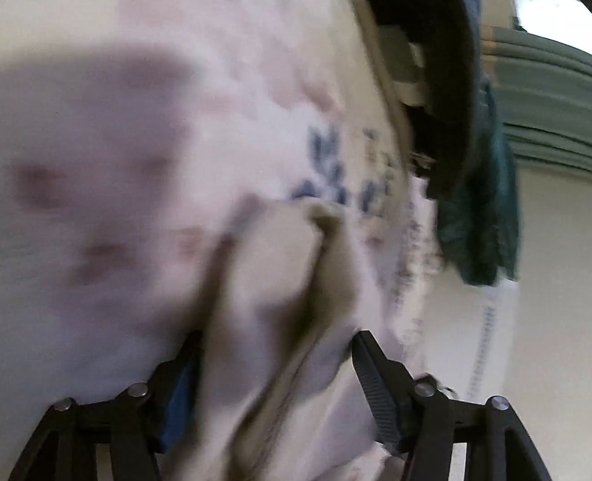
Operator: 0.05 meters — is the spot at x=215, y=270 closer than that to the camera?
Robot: no
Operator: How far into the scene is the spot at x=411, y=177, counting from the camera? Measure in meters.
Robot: 0.40 meters, roughly.
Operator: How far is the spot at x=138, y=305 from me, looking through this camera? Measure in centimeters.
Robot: Looks like 6 centimeters.
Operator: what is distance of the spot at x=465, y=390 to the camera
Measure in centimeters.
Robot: Roughly 85 centimeters from the viewpoint.
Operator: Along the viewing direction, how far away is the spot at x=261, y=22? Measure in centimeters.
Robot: Maybe 9 centimeters.
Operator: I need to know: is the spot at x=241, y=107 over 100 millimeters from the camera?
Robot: no
